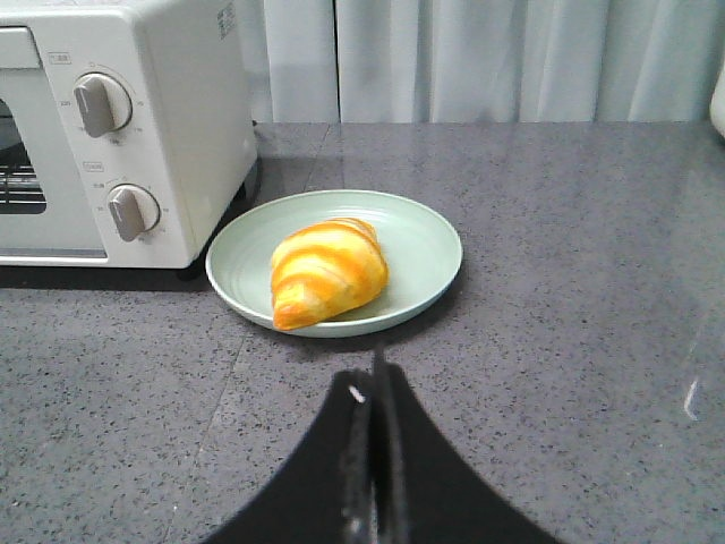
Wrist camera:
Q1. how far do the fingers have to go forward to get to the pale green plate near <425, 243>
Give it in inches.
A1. 13.3

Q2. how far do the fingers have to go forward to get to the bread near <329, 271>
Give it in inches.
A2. 9.2

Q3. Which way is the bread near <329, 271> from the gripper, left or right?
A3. left

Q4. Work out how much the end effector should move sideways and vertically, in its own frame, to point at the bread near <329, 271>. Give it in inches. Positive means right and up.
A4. (-0.9, -2.4)

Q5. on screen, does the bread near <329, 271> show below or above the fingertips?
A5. above

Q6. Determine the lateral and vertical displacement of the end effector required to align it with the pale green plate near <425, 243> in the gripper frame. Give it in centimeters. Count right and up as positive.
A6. (4.9, -7.9)

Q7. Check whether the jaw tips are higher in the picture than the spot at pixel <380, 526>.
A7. yes

